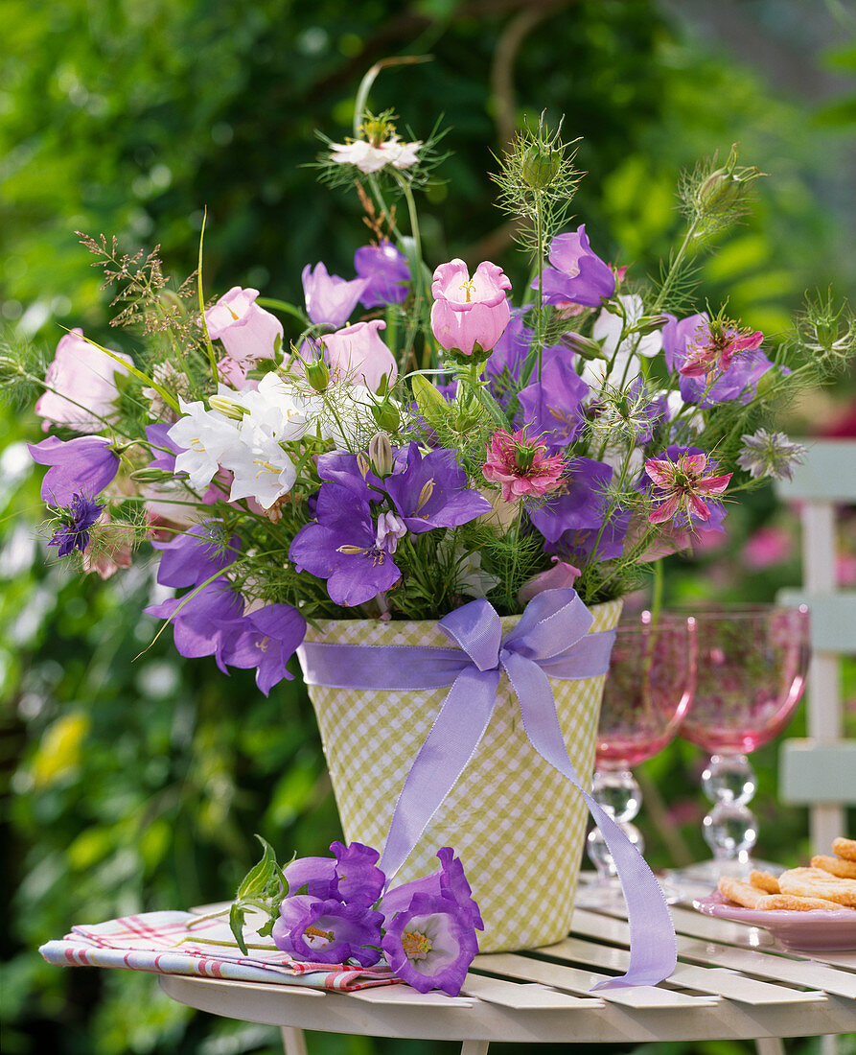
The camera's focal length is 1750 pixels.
the pink stemmed wine glass @ (636, 728) overall length: 17.4cm
the flower pot width across: 17.6cm
3D dist the flower pot @ (484, 801) to the ribbon tail @ (625, 855): 7.6cm
depth of the folded napkin: 85.5cm
